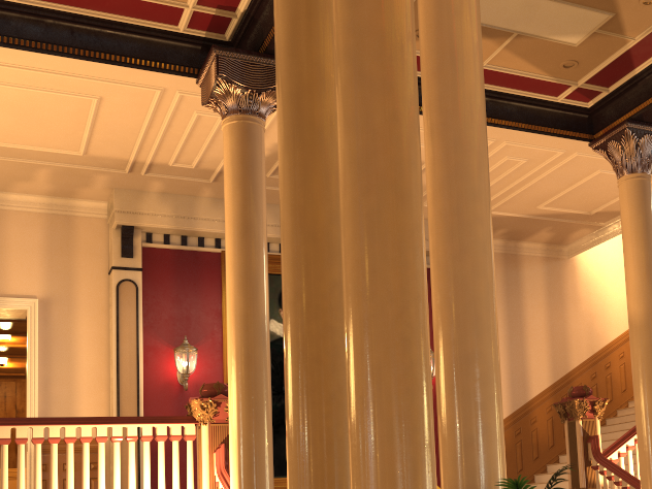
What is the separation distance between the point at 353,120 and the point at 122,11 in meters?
4.87

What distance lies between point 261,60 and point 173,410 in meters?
5.59

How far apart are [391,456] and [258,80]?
5236mm

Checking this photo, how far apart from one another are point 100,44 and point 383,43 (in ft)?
16.3

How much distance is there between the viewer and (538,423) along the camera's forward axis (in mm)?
14114

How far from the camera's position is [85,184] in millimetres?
12130

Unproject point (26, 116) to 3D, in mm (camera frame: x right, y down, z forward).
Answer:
(-3098, -1273, 10264)

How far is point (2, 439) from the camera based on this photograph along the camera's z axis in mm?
7932

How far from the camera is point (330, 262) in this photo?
4.43m

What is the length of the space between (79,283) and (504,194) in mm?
5839

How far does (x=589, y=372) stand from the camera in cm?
1473

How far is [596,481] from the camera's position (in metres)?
9.62

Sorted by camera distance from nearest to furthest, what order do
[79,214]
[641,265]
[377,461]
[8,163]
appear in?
[377,461], [641,265], [8,163], [79,214]

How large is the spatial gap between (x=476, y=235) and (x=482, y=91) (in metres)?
0.84

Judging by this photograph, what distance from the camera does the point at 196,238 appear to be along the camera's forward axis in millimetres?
12897

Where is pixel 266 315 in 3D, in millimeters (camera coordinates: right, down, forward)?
(-489, 597, 7684)

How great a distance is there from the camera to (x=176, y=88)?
9.68 m

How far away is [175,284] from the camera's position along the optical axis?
1257 centimetres

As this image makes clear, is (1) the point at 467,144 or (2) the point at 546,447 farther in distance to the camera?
(2) the point at 546,447

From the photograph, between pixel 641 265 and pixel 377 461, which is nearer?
pixel 377 461

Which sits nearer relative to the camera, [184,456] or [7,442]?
[7,442]

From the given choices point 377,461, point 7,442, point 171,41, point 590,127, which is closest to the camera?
point 377,461

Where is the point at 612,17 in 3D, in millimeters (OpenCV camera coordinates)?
(2502, -2000, 8125)
